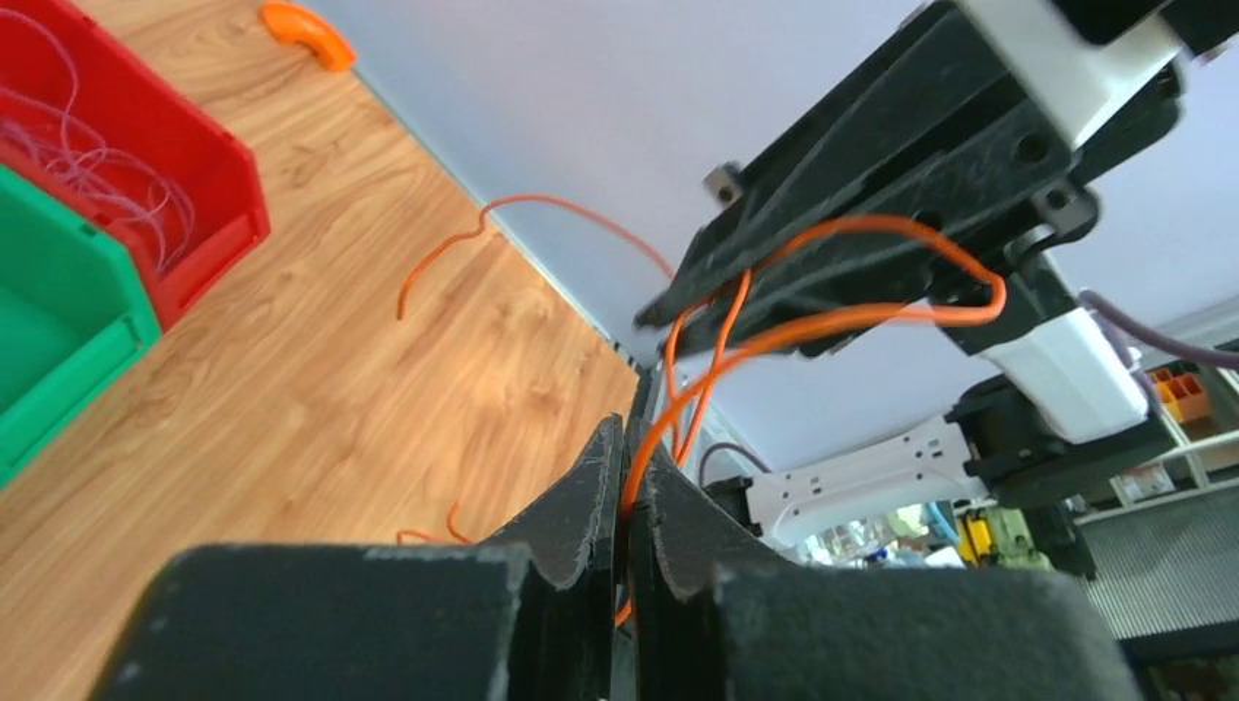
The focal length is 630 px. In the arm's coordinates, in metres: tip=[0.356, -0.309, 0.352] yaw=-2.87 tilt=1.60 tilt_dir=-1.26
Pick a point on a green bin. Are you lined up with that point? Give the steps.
Green bin: pixel (79, 327)
Where the gripper would land if lowered vertically: (156, 690)
Gap right in the picture ≈ -0.123 m
Gap up in the picture ≈ 0.166 m
Picture right, in the arm's axes = (cos(yaw), sin(yaw)) = (cos(-2.87), sin(-2.87)) = (-0.963, -0.268)
Picture up, in the arm's axes = (-sin(yaw), cos(yaw)) = (0.268, -0.963)
Move = gap right × picture right + gap up × picture up = -0.123 × (-0.963, -0.268) + 0.166 × (0.268, -0.963) = (0.163, -0.127) m
New position = tip + move = (0.356, -0.309) + (0.163, -0.127) = (0.519, -0.436) m
Length of the move = √(0.163² + (-0.127)²) = 0.207 m
Lined up (within 0.02 m)? 0.207 ≥ 0.02, so no
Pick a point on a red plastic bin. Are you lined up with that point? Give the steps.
Red plastic bin: pixel (148, 123)
Where the gripper would land if lowered vertically: (156, 690)
Gap right in the picture ≈ -0.159 m
Gap up in the picture ≈ 0.291 m
Picture right, in the arm's axes = (cos(yaw), sin(yaw)) = (cos(-2.87), sin(-2.87)) = (-0.963, -0.268)
Picture up, in the arm's axes = (-sin(yaw), cos(yaw)) = (0.268, -0.963)
Move = gap right × picture right + gap up × picture up = -0.159 × (-0.963, -0.268) + 0.291 × (0.268, -0.963) = (0.231, -0.238) m
New position = tip + move = (0.356, -0.309) + (0.231, -0.238) = (0.587, -0.547) m
Length of the move = √(0.231² + (-0.238)²) = 0.332 m
Lined up (within 0.02 m)? 0.332 ≥ 0.02, so no
